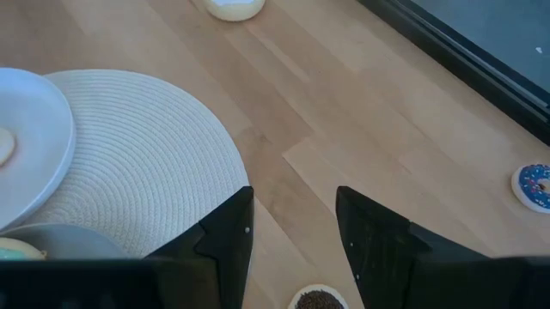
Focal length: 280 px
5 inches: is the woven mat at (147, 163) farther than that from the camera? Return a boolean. True
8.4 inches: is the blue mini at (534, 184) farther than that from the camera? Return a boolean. True
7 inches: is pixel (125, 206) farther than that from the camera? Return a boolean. True
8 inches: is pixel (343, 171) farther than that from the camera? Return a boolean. True
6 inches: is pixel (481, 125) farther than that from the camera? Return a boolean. True
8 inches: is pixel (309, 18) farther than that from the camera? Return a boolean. True
